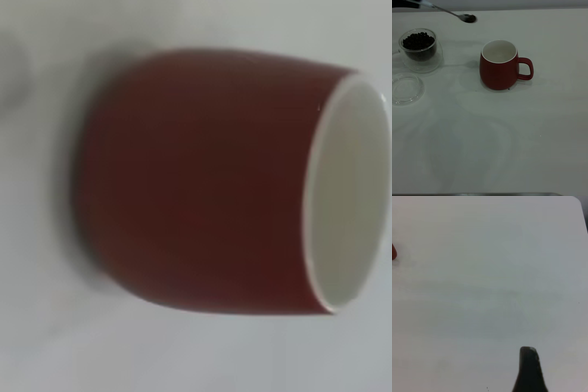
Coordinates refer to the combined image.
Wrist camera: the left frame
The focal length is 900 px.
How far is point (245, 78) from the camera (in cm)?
28.6
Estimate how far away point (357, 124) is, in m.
0.308
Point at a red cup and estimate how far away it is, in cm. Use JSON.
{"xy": [216, 183], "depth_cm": 27.2}
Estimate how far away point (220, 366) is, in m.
0.413
